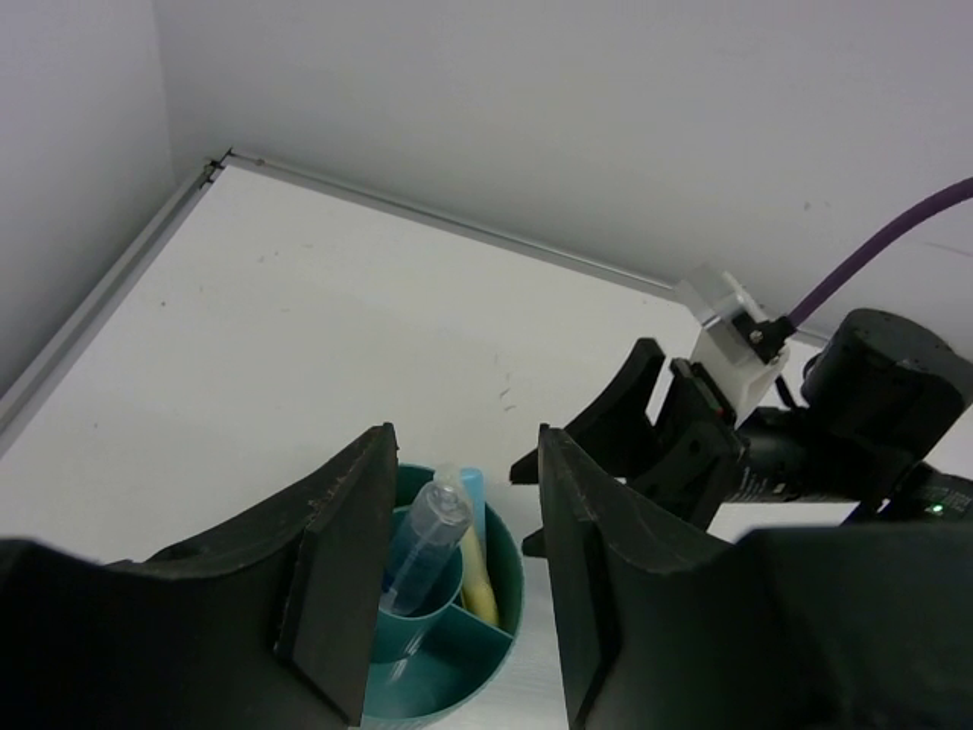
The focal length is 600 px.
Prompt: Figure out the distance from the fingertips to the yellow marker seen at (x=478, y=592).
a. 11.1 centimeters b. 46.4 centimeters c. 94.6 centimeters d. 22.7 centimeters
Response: d

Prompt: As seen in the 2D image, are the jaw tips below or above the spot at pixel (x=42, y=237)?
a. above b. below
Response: b

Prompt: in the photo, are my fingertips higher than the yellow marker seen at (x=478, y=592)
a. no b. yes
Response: b

